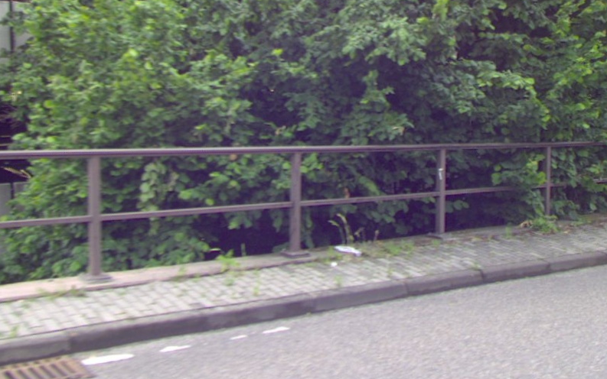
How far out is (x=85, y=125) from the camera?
7237 millimetres

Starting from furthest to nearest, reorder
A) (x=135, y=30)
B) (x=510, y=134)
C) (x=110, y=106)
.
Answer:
(x=510, y=134)
(x=135, y=30)
(x=110, y=106)

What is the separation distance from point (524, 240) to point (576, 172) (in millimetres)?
2124

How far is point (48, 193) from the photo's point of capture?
7.05 m

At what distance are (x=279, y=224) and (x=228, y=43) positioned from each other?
107 inches

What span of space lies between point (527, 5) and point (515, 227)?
319 cm

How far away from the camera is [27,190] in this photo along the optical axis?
7.37 meters

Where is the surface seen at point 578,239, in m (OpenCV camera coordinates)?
(3.13, 0.54, 8.85)

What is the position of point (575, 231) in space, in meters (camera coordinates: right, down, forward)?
(3.23, 0.46, 9.22)

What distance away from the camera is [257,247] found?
375 inches

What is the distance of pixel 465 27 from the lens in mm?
9420

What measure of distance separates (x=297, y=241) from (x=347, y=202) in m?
0.68

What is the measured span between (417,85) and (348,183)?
132cm

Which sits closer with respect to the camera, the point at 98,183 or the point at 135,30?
the point at 98,183

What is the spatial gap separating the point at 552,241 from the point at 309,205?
2.76 m

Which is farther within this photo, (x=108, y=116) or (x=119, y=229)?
(x=119, y=229)

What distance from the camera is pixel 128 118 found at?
7265mm

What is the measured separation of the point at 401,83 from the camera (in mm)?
8970

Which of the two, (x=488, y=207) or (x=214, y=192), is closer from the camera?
(x=214, y=192)

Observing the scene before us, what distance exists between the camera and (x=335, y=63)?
8557 mm

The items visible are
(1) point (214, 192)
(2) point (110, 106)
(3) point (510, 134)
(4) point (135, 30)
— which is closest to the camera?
(2) point (110, 106)

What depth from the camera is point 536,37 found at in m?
10.7

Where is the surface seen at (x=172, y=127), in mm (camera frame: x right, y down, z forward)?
(-1351, -613, 7755)
